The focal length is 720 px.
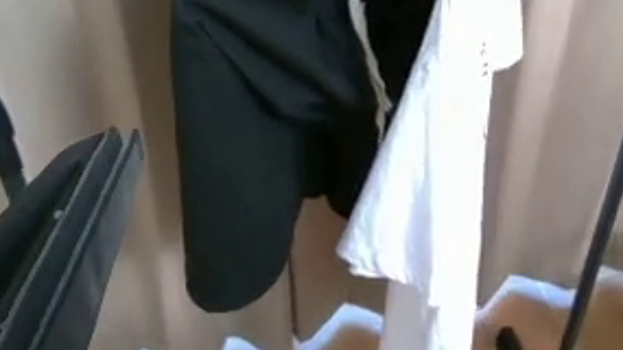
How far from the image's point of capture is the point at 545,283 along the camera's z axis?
4.975 ft

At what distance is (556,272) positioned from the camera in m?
1.481

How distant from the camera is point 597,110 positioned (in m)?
1.169

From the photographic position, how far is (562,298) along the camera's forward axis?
153.2 centimetres

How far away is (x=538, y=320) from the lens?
1497 mm

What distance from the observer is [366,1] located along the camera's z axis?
0.617 meters

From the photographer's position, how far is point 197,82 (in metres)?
0.542

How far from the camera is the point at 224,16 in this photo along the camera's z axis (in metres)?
0.519

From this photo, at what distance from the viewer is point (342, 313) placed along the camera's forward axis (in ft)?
4.755
